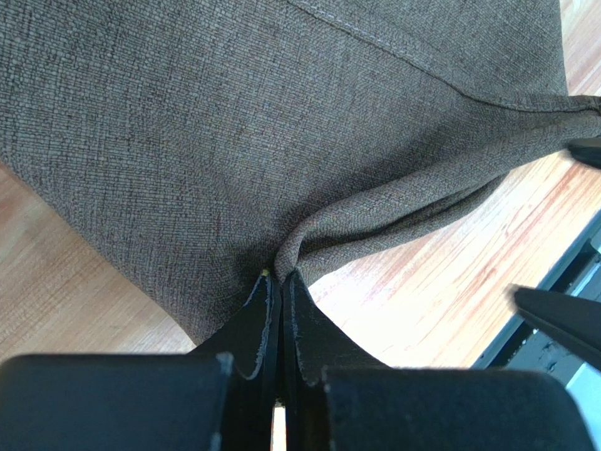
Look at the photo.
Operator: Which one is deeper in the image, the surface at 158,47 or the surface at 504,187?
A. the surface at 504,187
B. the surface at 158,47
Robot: A
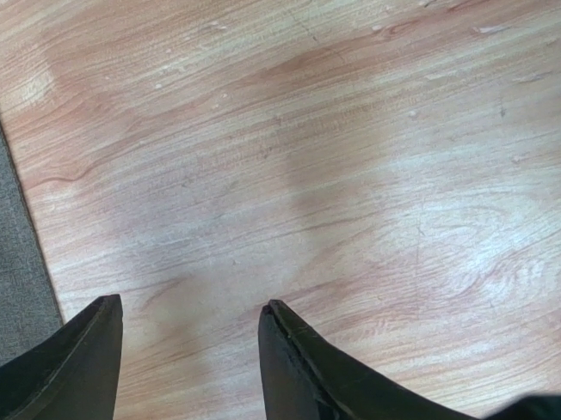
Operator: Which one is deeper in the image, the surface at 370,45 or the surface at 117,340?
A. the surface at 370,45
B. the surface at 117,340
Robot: A
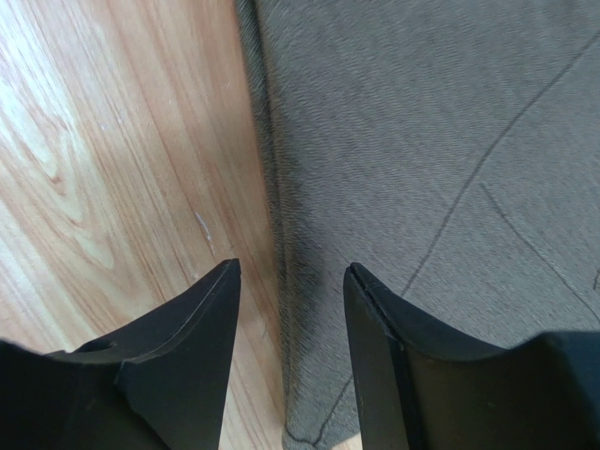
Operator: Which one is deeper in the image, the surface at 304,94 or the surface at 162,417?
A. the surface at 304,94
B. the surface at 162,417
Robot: A
